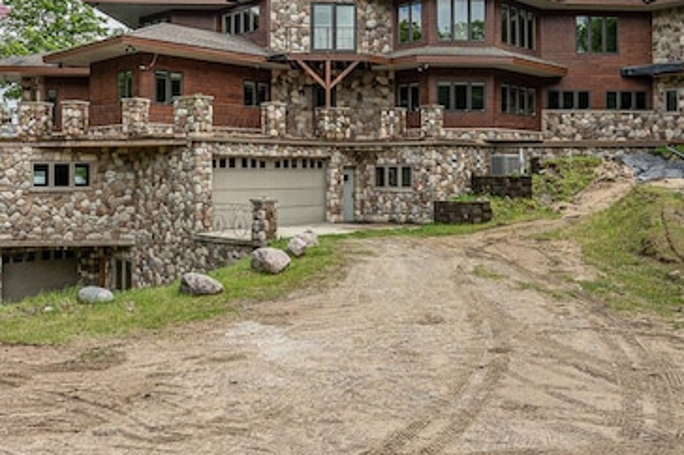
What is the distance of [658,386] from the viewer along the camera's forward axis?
6.93 metres

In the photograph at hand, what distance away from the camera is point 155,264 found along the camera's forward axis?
19.6 m

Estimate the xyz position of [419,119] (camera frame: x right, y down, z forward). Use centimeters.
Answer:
(282, -390, 2224)

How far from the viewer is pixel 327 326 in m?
10.1

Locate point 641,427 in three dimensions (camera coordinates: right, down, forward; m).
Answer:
(2.88, 1.93, 5.89)

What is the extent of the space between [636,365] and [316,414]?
4009 mm

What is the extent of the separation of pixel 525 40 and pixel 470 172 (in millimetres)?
7359

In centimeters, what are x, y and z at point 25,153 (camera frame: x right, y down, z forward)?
(-919, -230, 2017)

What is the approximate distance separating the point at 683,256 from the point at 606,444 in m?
8.95

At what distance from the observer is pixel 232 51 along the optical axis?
21789 millimetres

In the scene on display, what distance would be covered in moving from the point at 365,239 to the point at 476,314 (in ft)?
21.9

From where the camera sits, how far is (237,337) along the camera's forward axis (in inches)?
383

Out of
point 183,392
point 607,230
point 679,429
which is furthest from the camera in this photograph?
point 607,230

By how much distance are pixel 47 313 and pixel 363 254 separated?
6.25 meters

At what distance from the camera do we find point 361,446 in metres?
5.94

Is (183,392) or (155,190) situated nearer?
(183,392)

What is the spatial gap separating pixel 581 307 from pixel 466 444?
18.6 ft

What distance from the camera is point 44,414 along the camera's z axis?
7.16 meters

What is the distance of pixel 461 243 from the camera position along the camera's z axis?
52.3 feet

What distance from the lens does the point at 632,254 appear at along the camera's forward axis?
13753 mm

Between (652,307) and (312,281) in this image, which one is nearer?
(652,307)

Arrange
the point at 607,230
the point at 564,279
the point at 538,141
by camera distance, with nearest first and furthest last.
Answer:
the point at 564,279 < the point at 607,230 < the point at 538,141

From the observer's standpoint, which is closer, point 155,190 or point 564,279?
point 564,279
